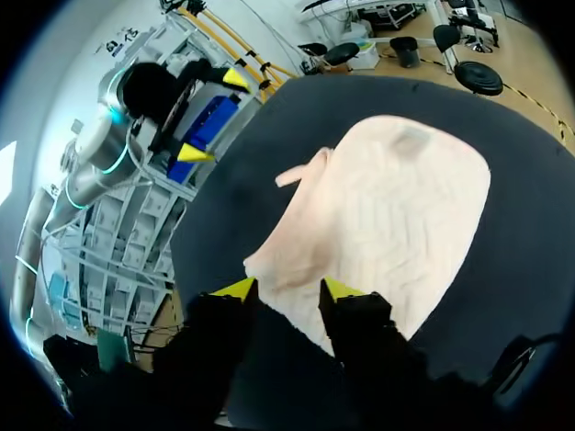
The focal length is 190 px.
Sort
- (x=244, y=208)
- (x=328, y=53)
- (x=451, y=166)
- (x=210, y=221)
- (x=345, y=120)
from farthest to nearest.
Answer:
1. (x=328, y=53)
2. (x=210, y=221)
3. (x=244, y=208)
4. (x=345, y=120)
5. (x=451, y=166)

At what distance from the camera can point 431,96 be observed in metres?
0.19

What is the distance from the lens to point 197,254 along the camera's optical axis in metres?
0.43

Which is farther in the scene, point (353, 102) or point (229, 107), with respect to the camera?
point (229, 107)

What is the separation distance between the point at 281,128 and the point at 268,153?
0.07 metres

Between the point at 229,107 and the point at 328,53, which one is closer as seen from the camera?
the point at 328,53

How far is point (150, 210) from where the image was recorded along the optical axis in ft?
5.13

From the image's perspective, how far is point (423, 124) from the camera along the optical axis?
194 millimetres

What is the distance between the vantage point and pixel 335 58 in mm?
992

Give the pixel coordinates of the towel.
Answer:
[388,205]

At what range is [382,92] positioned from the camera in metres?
0.26

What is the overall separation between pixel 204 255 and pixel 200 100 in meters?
1.84

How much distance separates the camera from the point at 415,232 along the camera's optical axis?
0.16m

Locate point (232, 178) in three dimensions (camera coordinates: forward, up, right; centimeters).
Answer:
(44.9, 8.8, -13.2)

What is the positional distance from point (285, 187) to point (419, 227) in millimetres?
213

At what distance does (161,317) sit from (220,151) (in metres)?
2.60

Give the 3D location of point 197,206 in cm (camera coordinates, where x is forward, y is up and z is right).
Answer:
(53.1, 2.7, -26.5)

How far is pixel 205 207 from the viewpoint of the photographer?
0.49m
